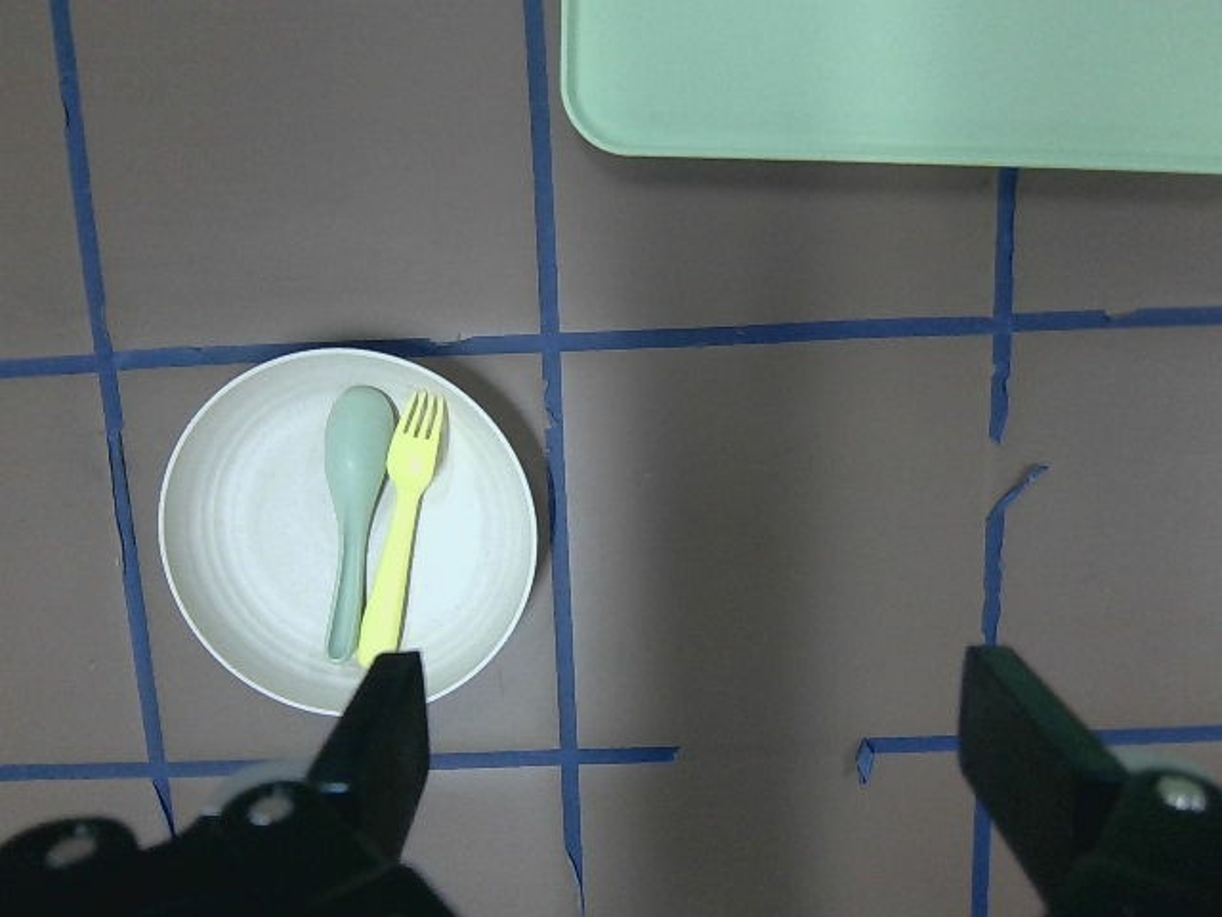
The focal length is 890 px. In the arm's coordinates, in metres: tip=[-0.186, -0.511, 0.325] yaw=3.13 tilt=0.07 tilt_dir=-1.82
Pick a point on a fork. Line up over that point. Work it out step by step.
Fork: at (417, 438)
Spot straight below the gripper: (652, 441)
Gap right in the image ≈ -0.123 m
Gap up in the image ≈ 0.005 m
Image right, in the arm's axes = (cos(yaw), sin(yaw)) = (cos(3.13), sin(3.13)) = (-1.000, 0.012)
Image up, in the arm's axes = (-sin(yaw), cos(yaw)) = (-0.012, -1.000)
Move = gap right × image right + gap up × image up = -0.123 × (-1.000, 0.012) + 0.005 × (-0.012, -1.000) = (0.123, -0.006) m
New position = tip + move = (-0.186, -0.511) + (0.123, -0.006) = (-0.063, -0.517) m
Length of the move = √(0.123² + (-0.006)²) = 0.123 m
Already lined up (within 0.02 m)? 0.123 ≥ 0.02, so no
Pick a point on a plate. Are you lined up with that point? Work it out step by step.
Plate: at (243, 514)
Spot straight below the gripper: (652, 441)
Gap right in the image ≈ -0.223 m
Gap up in the image ≈ -0.038 m
Image right, in the arm's axes = (cos(yaw), sin(yaw)) = (cos(3.13), sin(3.13)) = (-1.000, 0.012)
Image up, in the arm's axes = (-sin(yaw), cos(yaw)) = (-0.012, -1.000)
Move = gap right × image right + gap up × image up = -0.223 × (-1.000, 0.012) + (-0.038) × (-0.012, -1.000) = (0.223, 0.035) m
New position = tip + move = (-0.186, -0.511) + (0.223, 0.035) = (0.037, -0.476) m
Length of the move = √(0.223² + 0.035²) = 0.226 m
Lined up (within 0.02 m)? 0.226 ≥ 0.02, so no
